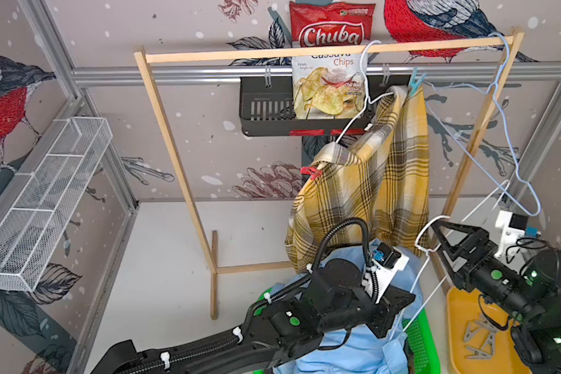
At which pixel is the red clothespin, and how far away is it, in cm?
(314, 174), 69.3 cm
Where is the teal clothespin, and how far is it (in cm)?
(416, 82), 79.5 cm
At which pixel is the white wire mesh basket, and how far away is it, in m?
(11, 264), 0.698 m
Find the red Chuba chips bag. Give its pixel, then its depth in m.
(324, 88), 0.873 m
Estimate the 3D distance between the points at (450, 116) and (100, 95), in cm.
92.5
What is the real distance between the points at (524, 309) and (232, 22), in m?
0.81
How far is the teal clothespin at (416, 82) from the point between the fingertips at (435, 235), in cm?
31.7
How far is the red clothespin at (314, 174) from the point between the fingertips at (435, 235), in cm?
24.1
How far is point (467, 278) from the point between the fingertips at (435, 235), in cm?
10.7
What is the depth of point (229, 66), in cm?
97.7
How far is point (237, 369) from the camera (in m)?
0.52
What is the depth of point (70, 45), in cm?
90.7
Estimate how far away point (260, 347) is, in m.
0.53
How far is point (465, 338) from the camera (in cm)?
93.2
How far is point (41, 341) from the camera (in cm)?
87.2
